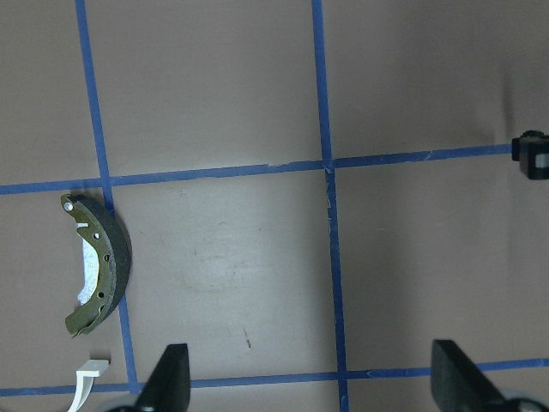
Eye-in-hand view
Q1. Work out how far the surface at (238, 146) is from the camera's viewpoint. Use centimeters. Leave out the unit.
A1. 41.6

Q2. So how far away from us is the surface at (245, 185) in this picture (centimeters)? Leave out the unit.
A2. 42.1

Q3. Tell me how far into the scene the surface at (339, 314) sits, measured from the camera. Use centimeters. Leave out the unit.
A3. 43.8

